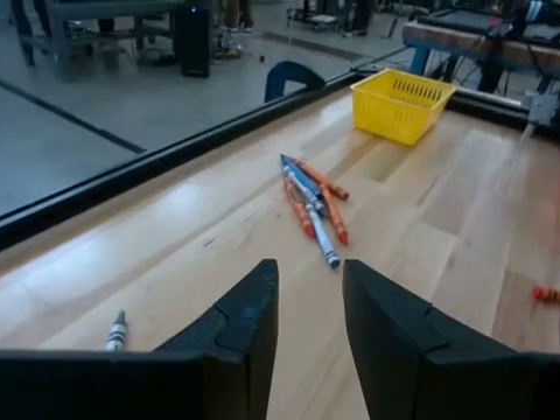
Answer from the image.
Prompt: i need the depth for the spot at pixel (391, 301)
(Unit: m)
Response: 0.076 m

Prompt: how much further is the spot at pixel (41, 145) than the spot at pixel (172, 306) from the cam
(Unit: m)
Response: 1.891 m

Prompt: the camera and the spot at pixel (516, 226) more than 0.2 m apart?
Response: yes

